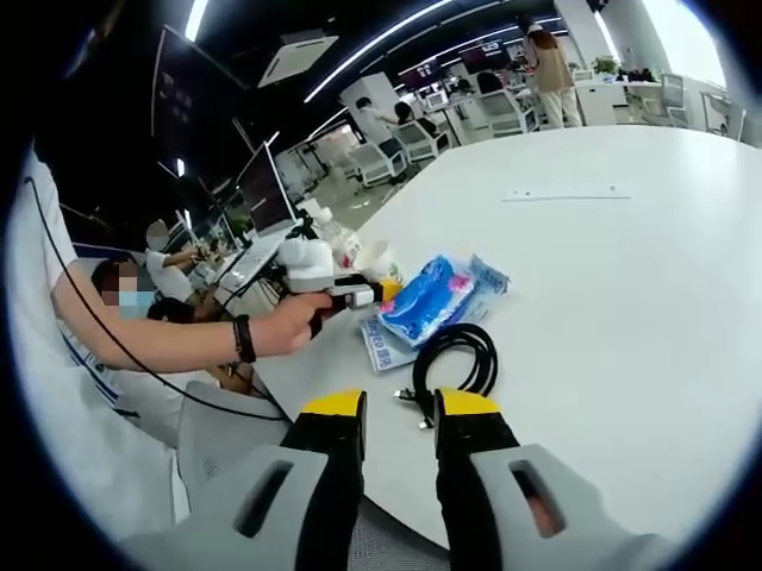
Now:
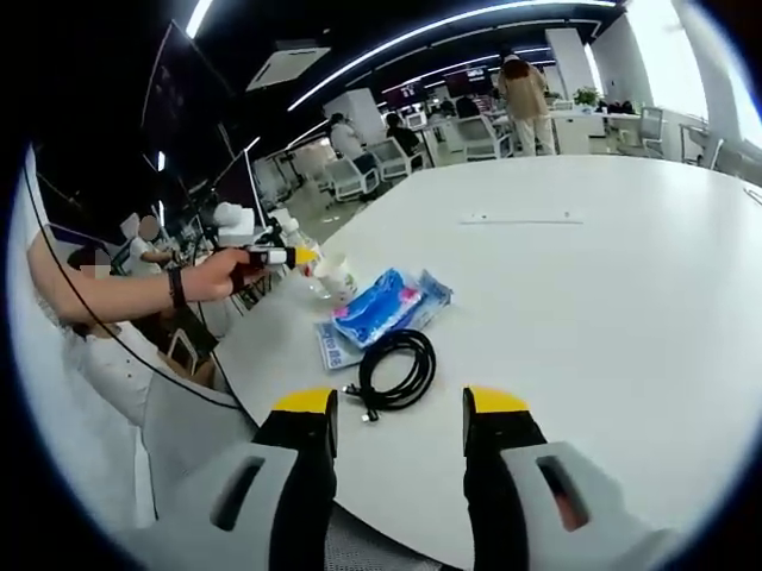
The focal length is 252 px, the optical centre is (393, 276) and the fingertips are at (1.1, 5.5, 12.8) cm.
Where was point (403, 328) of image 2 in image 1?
[457, 323]
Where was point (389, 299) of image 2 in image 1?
[439, 289]
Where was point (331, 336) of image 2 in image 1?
[378, 333]
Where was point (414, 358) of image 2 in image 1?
[474, 357]
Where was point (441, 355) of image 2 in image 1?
[500, 349]
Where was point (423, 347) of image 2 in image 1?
[483, 344]
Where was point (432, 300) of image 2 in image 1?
[487, 288]
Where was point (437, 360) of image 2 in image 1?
[498, 356]
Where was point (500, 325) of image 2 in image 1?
[562, 313]
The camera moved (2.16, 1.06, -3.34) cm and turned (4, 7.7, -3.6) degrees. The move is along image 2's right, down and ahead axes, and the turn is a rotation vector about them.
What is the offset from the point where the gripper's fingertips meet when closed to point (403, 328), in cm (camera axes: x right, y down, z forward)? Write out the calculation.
Same point in image 1: (457, 323)
Lens distortion: too large to triangulate
Estimated depth ≈ 33.2 cm
Right of the camera ≈ 1.3 cm
Down from the camera ≈ 7.0 cm
Offset = (right, down, depth) - fingertips = (1.3, 7.0, 33.2) - (1.1, 5.5, 12.8) = (0.2, 1.5, 20.4) cm
Would closing now pinch that exact spot? no
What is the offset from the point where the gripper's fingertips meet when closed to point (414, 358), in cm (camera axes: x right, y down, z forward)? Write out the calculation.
Same point in image 1: (474, 357)
Lens distortion: too large to triangulate
Estimated depth ≈ 28.4 cm
Right of the camera ≈ 2.5 cm
Down from the camera ≈ 9.6 cm
Offset = (right, down, depth) - fingertips = (2.5, 9.6, 28.4) - (1.1, 5.5, 12.8) = (1.4, 4.1, 15.6) cm
Would closing now pinch that exact spot? no
